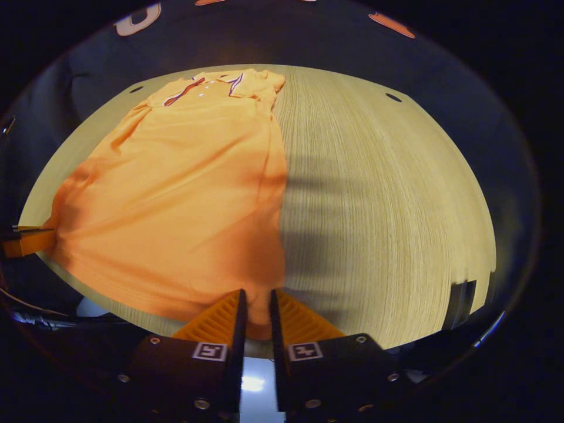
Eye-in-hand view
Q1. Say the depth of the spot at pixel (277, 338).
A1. Roughly 79 mm

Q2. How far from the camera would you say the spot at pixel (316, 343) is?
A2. Roughly 63 mm

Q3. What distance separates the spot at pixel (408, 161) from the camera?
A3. Roughly 224 mm

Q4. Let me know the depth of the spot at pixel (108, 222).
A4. Roughly 131 mm

